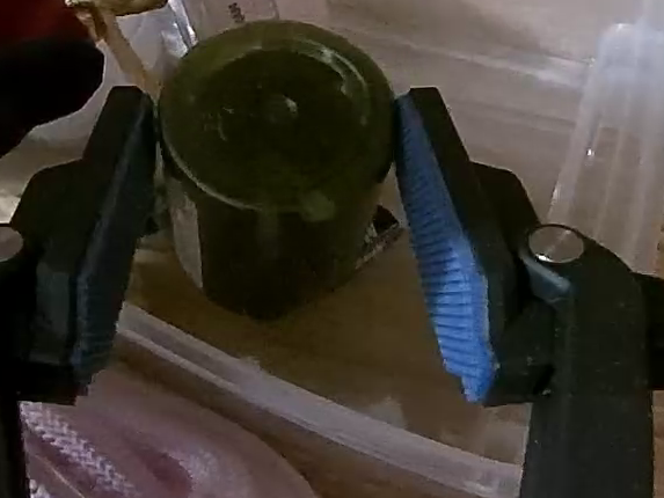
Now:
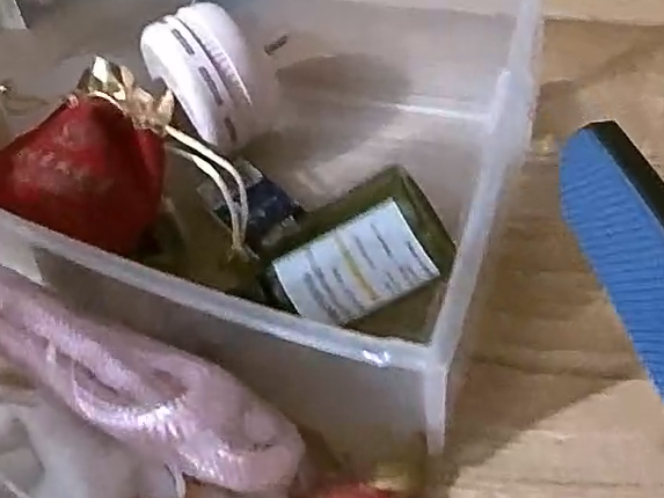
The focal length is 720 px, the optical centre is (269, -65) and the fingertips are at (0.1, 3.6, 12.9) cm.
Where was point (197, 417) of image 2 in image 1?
out of view
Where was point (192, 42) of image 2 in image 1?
out of view
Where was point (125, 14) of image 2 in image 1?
out of view
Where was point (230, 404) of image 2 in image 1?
out of view
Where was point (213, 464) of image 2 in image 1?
out of view
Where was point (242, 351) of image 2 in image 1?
[266, 425]
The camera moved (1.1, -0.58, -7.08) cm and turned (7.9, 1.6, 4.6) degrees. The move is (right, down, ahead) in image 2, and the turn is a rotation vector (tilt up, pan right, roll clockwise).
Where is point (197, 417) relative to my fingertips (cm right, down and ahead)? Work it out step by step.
In image 1: out of view, so can't triangulate
Estimated depth ≈ 13.8 cm
Right of the camera ≈ -1.6 cm
Down from the camera ≈ 11.1 cm
Offset = (right, down, depth) - fingertips = (-1.6, 11.1, 13.8) - (0.1, 3.6, 12.9) = (-1.7, 7.5, 0.9) cm
If I closed now, would that point be between the fingertips? no
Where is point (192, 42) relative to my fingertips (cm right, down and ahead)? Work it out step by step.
In image 1: out of view, so can't triangulate
Estimated depth ≈ 26.6 cm
Right of the camera = (x - centre x) × depth / focal length = (192 - 269) × 26.6 / 720 = -2.8 cm
Down from the camera = (y - centre y) × depth / focal length = (42 - (-65)) × 26.6 / 720 = 4.0 cm
Offset = (right, down, depth) - fingertips = (-2.8, 4.0, 26.6) - (0.1, 3.6, 12.9) = (-2.9, 0.4, 13.7) cm
If I closed now, would that point be between the fingertips? no
